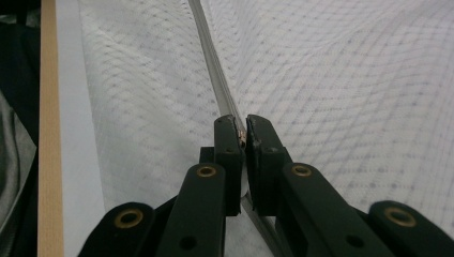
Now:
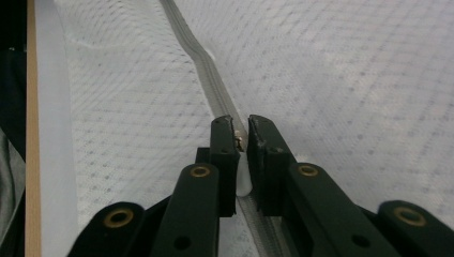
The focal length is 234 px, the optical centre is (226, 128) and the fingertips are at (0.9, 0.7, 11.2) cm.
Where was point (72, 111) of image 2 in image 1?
[92, 97]
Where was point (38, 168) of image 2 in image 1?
[56, 148]
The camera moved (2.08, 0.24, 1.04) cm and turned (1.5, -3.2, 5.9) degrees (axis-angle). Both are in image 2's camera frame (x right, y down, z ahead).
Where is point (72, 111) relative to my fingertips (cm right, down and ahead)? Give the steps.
In image 1: (92, 97)
Lens distortion: small
Corrected for the turn = (92, 97) rotated by (-1.5, 3.2, -5.9) degrees = (107, 117)
Parallax in x = 107 - 72 = 35 px
Pixels from centre = 107 - 226 = -119 px
Depth = (focal length * move right - pixels from centre * move ahead) / parallax = (234 * 2.08 - (-119) * 1.04) / 35 = (486.72 - (-123.76)) / 35 = 610.48 / 35 = 17.4 cm
Right of the camera ≈ -11.6 cm
Down from the camera ≈ -1.2 cm
From the fingertips = (right, down, depth) - fingertips = (-11.6, -1.2, 17.4) - (0.9, 0.7, 11.2) = (-12.5, -1.9, 6.2) cm
Between the fingers? no
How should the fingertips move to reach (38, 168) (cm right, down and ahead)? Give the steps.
In image 1: (56, 148)
Lens distortion: small
Corrected for the turn = (56, 148) rotated by (-1.5, 3.2, -5.9) degrees = (78, 169)
Parallax in x = 78 - 38 = 40 px
Pixels from centre = 78 - 226 = -148 px
Depth = (focal length * move right - pixels from centre * move ahead) / parallax = (234 * 2.08 - (-148) * 1.04) / 40 = (486.72 - (-153.92)) / 40 = 640.64 / 40 = 16.0 cm
Right of the camera ≈ -13.1 cm
Down from the camera ≈ 2.8 cm
From the fingertips = (right, down, depth) - fingertips = (-13.1, 2.8, 16.0) - (0.9, 0.7, 11.2) = (-14.0, 2.1, 4.8) cm
Between the fingers? no
